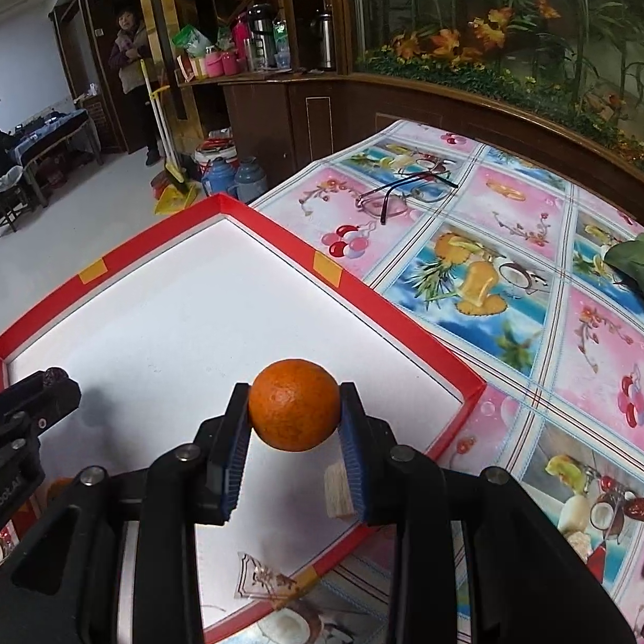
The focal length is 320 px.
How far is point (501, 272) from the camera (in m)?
0.234
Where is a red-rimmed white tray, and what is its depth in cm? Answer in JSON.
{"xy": [215, 294], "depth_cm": 23.2}
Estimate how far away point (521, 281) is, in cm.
22.5
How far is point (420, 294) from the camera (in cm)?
22.7
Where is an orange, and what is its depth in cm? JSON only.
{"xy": [294, 398], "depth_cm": 9.8}
